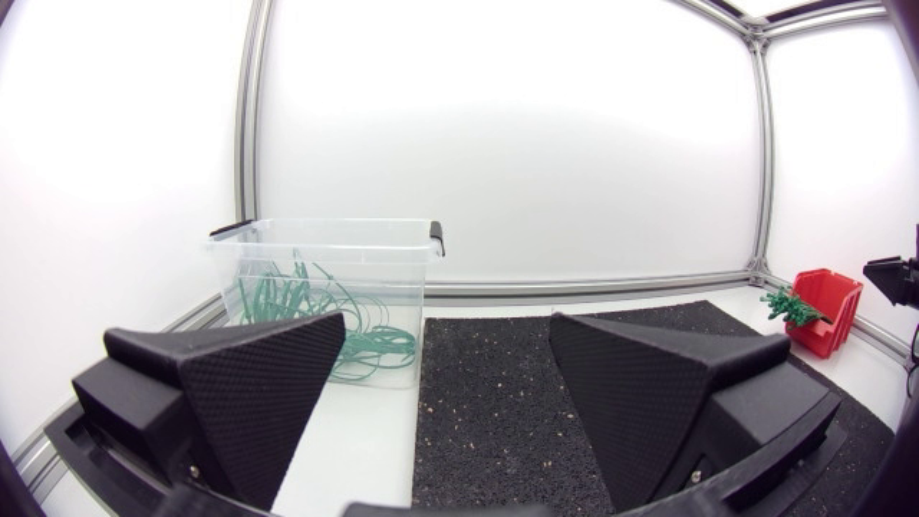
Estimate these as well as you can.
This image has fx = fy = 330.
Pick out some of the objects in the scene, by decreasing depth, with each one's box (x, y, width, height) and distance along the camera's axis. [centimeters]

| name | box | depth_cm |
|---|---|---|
| green cable | [237, 251, 179, 131] | 33.3 |
| clear plastic bin | [208, 220, 236, 168] | 30.7 |
| black speckled mat | [412, 302, 480, 215] | 27.6 |

